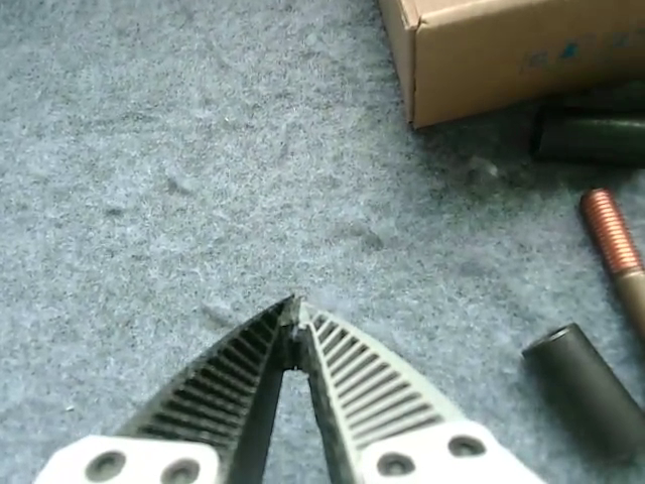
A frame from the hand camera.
proximity winner the spot at pixel column 83, row 90 vs the spot at pixel column 449, row 199: The spot at pixel column 449, row 199.
distance to the spot at pixel column 33, row 147 minus distance to the spot at pixel column 623, row 218: 6.5 cm.
far object the spot at pixel column 30, row 303 vs the spot at pixel column 356, row 283: The spot at pixel column 30, row 303.
the spot at pixel column 140, row 269 / the spot at pixel column 83, row 90 distance: 9.7 cm.
depth at the spot at pixel column 140, row 269: 17.9 cm.
3D distance between the spot at pixel column 33, row 147 and the spot at pixel column 449, row 199: 18.7 cm.
